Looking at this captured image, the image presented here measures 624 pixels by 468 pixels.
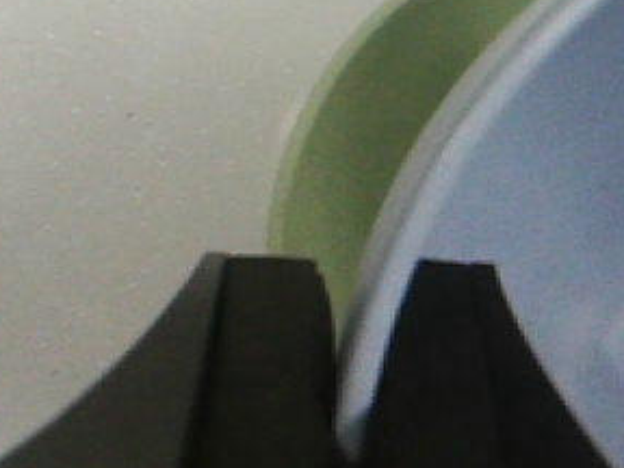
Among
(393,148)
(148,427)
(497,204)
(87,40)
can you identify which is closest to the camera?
(148,427)

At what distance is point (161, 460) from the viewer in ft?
0.264

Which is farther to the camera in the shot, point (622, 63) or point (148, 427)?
point (622, 63)

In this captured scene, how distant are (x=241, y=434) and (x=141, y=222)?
0.173 meters

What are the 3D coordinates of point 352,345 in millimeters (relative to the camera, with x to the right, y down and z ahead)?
(4, 10, 103)

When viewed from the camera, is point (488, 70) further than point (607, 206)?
No

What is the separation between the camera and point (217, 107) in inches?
10.14

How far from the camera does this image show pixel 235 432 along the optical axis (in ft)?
0.294

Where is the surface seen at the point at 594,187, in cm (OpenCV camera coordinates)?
(4.0, -0.6, 14.9)

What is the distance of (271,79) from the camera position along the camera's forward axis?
0.258 meters

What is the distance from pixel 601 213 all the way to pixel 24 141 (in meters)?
0.152

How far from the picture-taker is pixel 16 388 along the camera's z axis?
0.846 feet

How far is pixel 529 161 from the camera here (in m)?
0.142

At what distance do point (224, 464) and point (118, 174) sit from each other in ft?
0.585

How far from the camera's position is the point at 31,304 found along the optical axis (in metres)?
0.257

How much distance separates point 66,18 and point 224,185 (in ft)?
0.182

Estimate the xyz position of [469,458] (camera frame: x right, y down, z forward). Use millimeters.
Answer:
(12, 17, 86)

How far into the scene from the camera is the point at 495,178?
0.462 feet

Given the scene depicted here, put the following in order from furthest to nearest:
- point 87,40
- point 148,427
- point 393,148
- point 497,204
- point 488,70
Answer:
1. point 87,40
2. point 393,148
3. point 497,204
4. point 488,70
5. point 148,427

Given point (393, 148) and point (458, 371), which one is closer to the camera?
point (458, 371)

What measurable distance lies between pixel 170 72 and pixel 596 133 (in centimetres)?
13.7

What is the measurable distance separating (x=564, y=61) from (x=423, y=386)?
0.183 ft

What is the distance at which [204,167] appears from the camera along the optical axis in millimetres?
258
